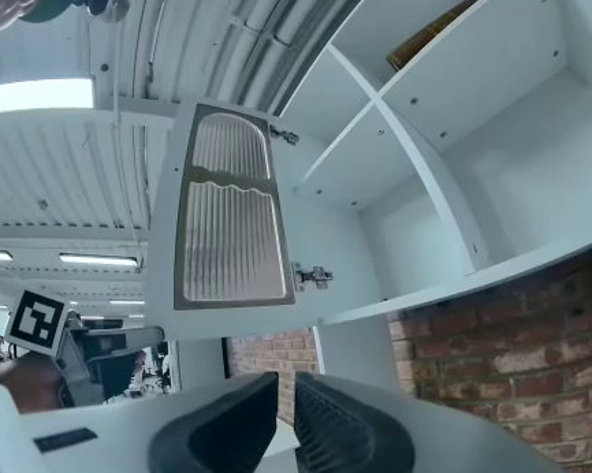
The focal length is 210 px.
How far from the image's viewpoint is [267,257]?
15.62 inches

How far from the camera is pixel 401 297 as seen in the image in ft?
0.76

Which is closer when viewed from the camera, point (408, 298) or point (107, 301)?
point (408, 298)

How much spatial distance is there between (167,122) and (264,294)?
155.7 centimetres

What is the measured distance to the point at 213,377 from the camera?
5.742 ft

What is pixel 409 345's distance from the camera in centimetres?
48.1

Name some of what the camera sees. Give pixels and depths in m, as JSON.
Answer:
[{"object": "door", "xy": [231, 224], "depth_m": 0.394}]

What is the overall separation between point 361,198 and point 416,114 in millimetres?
266

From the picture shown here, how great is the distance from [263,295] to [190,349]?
2.06 meters

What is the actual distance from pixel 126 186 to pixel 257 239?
2.29 m

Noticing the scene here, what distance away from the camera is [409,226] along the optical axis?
48.8 cm

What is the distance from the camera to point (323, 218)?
52.9 cm

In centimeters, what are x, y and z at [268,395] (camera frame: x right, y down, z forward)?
(-1.3, 7.8, 8.3)

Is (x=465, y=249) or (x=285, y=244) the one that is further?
(x=285, y=244)

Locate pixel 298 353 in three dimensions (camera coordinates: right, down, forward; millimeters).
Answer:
(16, 571, 910)

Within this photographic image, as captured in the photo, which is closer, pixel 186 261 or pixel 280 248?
pixel 186 261

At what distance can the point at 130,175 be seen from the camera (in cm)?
172.9

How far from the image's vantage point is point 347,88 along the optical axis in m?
0.57
